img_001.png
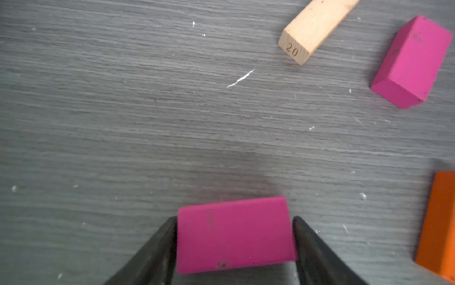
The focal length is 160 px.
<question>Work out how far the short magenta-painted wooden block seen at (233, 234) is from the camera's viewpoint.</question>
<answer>It's 0.077 meters away.</answer>
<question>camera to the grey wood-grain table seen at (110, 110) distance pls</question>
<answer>About 0.106 meters.</answer>
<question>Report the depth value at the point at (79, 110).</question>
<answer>Looks like 0.105 meters.</answer>
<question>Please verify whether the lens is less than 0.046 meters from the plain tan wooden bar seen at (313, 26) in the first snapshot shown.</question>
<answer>no</answer>
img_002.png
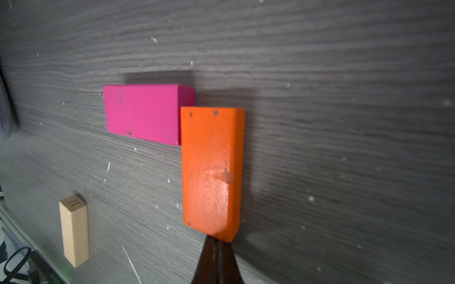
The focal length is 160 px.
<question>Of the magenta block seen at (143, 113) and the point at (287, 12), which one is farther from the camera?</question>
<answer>I think the magenta block seen at (143, 113).</answer>
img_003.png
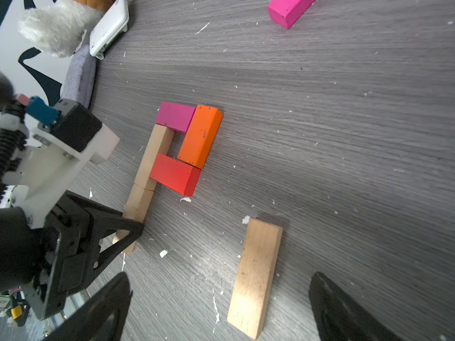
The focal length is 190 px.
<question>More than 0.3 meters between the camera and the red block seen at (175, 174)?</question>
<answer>no</answer>
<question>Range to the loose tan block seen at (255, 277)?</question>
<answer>Roughly 0.140 meters.</answer>
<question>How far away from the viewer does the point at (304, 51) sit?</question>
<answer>Approximately 0.177 meters.</answer>
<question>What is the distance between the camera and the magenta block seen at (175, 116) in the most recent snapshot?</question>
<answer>Roughly 0.224 meters from the viewpoint.</answer>
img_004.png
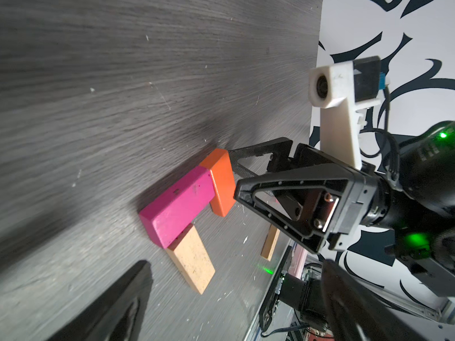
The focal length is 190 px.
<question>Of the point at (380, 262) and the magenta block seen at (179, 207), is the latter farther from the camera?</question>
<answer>no</answer>
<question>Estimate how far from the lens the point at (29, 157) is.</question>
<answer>I'd estimate 0.081 meters.</answer>
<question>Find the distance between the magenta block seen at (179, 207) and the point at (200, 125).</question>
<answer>Approximately 0.066 meters.</answer>
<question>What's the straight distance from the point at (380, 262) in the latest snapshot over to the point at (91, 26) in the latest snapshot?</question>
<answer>About 0.895 meters, straight-line.</answer>
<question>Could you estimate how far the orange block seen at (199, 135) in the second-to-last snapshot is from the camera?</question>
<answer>0.198 meters, roughly.</answer>
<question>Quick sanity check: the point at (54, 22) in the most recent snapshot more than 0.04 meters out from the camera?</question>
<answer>yes</answer>
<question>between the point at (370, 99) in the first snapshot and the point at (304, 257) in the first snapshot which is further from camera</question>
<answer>The point at (370, 99) in the first snapshot is further.</answer>
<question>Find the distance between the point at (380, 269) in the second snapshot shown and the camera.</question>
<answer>Looks like 0.064 meters.</answer>
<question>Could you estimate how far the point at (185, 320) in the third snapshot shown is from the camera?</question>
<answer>The camera is 0.177 meters from the point at (185, 320) in the third snapshot shown.</answer>
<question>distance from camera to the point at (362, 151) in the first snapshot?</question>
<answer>About 0.110 meters from the camera.</answer>
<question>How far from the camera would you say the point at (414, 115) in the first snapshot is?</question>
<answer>About 0.117 meters.</answer>
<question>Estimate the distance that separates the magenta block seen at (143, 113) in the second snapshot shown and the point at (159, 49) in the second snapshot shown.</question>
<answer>About 0.036 meters, straight-line.</answer>
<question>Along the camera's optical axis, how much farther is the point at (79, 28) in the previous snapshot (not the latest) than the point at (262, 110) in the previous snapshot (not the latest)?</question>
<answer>by 0.193 meters</answer>
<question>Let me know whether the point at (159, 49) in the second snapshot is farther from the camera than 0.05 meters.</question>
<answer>yes</answer>
